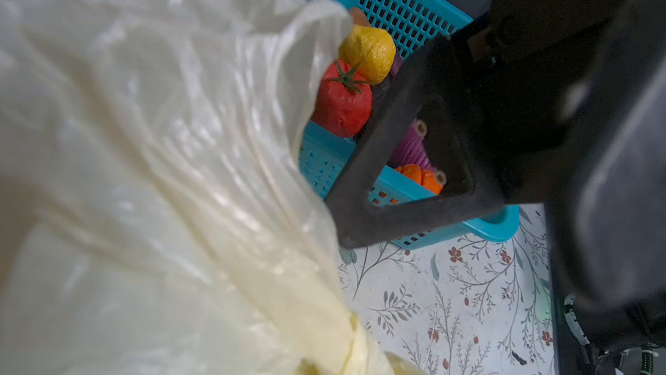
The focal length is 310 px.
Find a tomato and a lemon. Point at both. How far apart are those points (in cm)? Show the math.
Tomato: at (342, 100), depth ≈ 31.7 cm
Lemon: at (369, 51), depth ≈ 33.8 cm
Gap in the image plane ≈ 6.4 cm
Depth gap = 33.8 − 31.7 = 2.1 cm
Total distance = √(gap in the image plane² + depth gap²) = √(6.4² + 2.1²) = 6.7 cm
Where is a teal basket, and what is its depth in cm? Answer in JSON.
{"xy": [398, 4], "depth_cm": 43.0}
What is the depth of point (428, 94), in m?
0.109
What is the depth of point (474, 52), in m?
0.118
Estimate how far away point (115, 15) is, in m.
0.054
